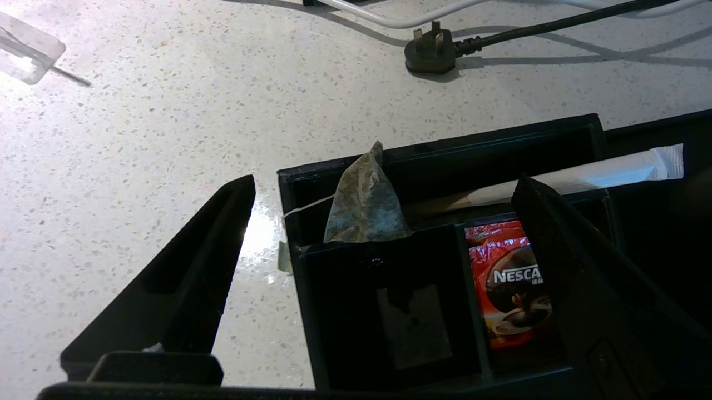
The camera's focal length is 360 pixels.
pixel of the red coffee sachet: (503,278)
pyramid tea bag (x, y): (364,206)
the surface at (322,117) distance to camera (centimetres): 28.2
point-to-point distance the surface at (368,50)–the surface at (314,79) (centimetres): 5.2
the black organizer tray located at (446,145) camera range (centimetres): 17.7
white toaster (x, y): no white toaster in view
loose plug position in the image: (431,53)
